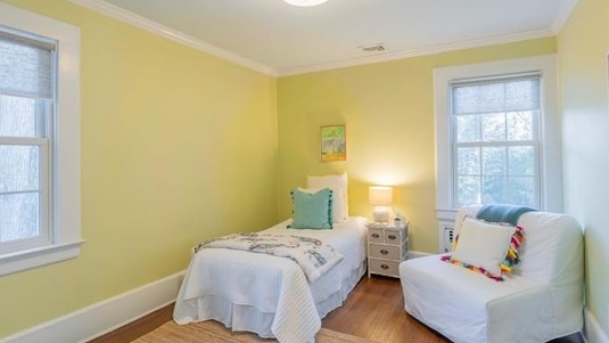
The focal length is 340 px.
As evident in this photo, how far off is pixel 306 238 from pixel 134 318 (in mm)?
1535

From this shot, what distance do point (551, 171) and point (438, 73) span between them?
143cm

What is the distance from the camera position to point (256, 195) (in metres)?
4.24

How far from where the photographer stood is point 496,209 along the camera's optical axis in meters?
2.72

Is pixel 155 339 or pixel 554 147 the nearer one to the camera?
pixel 155 339

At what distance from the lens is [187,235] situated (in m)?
3.28

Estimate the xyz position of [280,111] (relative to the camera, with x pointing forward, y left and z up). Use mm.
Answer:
(4569, 319, 806)

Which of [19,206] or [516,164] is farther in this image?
[516,164]

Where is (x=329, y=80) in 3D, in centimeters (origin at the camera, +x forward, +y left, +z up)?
(423, -31, 112)

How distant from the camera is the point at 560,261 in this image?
7.39ft

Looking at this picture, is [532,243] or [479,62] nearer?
[532,243]

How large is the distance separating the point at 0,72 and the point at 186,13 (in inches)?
51.3

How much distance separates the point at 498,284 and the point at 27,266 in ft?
9.96

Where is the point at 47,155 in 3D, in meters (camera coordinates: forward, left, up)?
(2.29, 1.73, 0.11)

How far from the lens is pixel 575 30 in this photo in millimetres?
2517

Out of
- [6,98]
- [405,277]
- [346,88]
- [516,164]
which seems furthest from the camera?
[346,88]

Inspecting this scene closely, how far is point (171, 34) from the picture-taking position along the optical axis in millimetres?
3098

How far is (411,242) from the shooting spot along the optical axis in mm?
3826

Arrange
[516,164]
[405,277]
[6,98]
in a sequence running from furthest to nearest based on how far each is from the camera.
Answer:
[516,164]
[405,277]
[6,98]

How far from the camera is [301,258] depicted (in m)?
2.48

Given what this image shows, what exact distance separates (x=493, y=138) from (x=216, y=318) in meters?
3.11

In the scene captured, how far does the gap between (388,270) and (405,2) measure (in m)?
2.51

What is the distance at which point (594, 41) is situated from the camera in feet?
6.85
